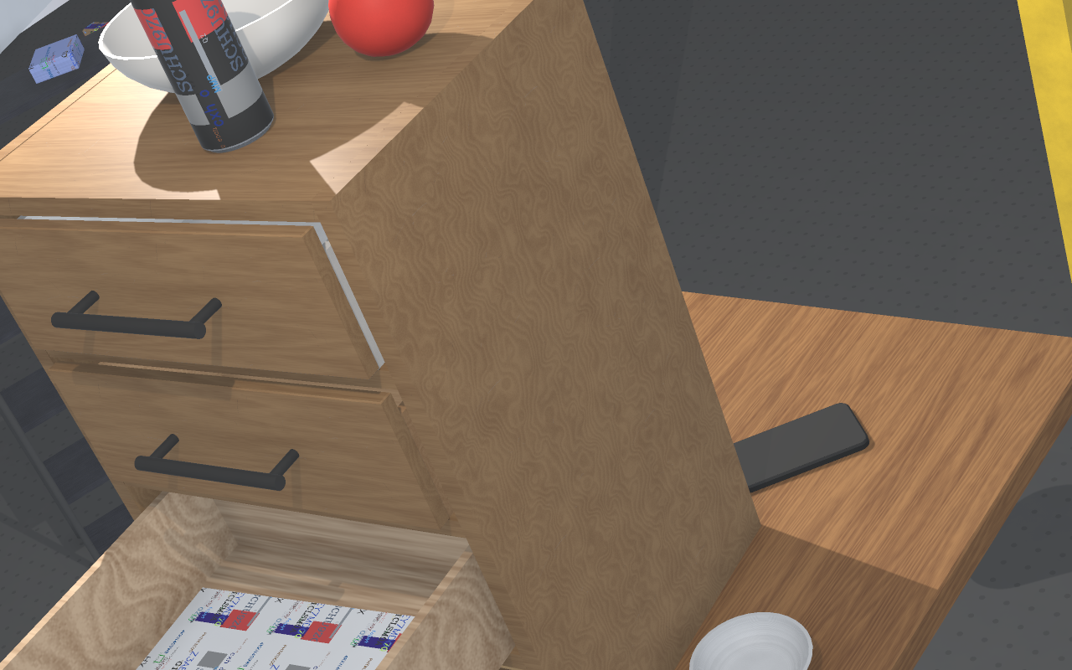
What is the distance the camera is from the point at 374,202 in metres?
1.066

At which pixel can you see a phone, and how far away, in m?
(800, 445), 1.562 m

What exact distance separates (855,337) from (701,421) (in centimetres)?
33.3

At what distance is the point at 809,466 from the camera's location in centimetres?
153.9

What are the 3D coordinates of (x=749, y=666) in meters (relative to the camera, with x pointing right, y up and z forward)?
(0.169, -0.262, 1.366)

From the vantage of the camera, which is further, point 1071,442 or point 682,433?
point 1071,442

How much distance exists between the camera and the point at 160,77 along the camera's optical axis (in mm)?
1195

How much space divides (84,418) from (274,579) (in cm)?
20.9

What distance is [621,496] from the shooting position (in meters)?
1.317

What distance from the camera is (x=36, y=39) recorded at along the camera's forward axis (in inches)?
237.48

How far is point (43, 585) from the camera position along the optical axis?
127.16 inches

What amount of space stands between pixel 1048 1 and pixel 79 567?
198.5cm

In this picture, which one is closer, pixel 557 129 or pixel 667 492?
pixel 557 129

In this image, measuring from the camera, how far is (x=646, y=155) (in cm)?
384.5

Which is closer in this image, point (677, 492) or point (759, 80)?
point (677, 492)

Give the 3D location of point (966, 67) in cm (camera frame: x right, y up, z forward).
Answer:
(92.3, 57.3, 369.6)

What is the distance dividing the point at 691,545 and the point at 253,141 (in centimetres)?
50.7

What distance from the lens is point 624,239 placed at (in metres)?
1.300
